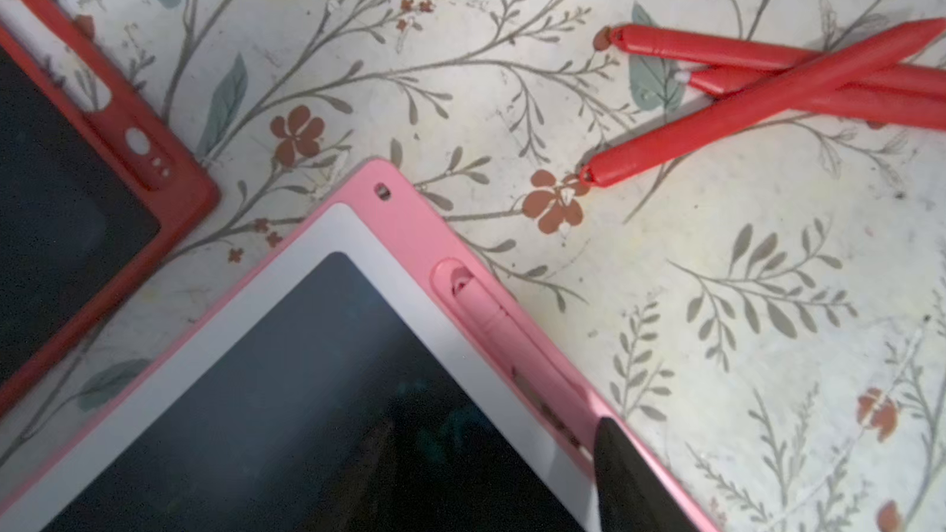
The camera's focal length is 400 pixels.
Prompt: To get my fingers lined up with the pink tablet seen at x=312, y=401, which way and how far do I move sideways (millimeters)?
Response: 44 mm left

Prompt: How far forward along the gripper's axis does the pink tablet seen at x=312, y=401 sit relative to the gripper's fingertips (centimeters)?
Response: Around 0.6 cm

